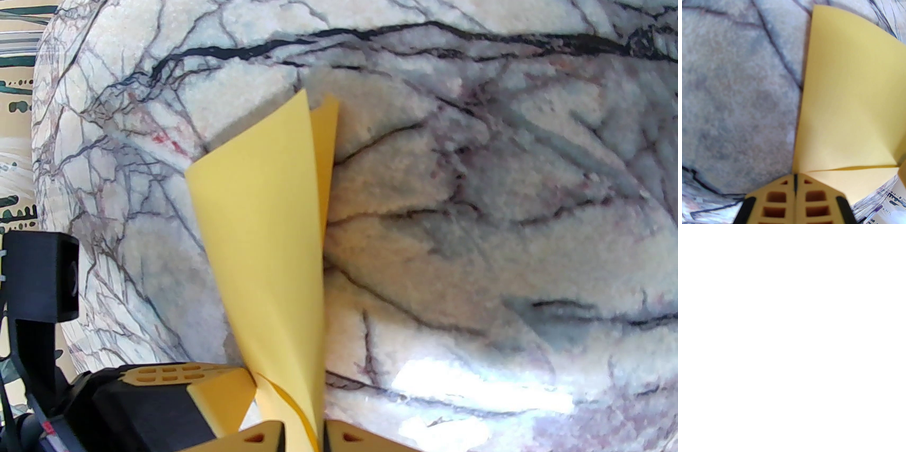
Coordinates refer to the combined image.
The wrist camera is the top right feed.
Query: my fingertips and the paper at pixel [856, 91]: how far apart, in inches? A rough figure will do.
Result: 3
